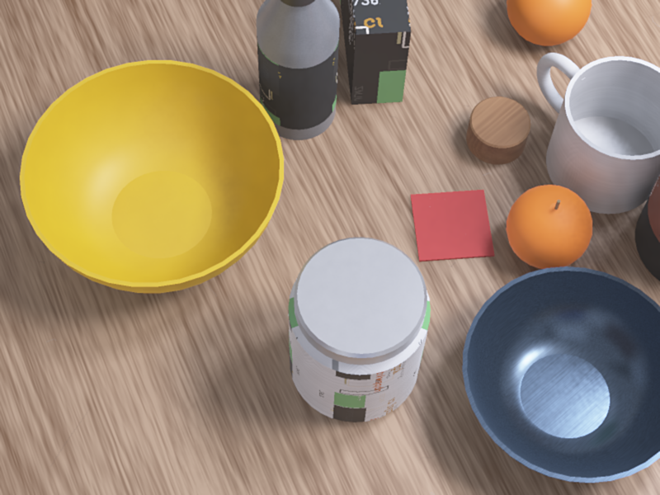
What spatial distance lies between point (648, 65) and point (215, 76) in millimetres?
307

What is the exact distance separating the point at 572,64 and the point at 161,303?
0.340 meters

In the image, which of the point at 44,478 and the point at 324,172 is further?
the point at 324,172

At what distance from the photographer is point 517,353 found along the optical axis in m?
0.885

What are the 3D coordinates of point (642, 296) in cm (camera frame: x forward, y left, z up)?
(85.9, -20.9, -3.3)

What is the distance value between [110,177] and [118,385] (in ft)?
0.527

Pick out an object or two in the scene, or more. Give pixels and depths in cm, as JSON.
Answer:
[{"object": "bowl", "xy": [568, 374], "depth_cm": 88.2}]

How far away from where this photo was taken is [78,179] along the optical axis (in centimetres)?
92.7

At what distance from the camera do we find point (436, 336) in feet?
2.944

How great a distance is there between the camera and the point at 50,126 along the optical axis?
900mm

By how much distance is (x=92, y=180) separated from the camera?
934 millimetres

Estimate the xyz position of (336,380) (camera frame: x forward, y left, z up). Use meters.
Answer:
(0.799, -0.004, -0.083)

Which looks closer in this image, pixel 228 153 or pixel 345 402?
pixel 345 402

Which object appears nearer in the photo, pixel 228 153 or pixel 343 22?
pixel 228 153

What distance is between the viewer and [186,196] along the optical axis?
0.939 metres

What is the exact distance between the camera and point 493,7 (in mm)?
1029

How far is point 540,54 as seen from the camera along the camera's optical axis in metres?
1.009

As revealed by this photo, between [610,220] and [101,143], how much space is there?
37.7 cm
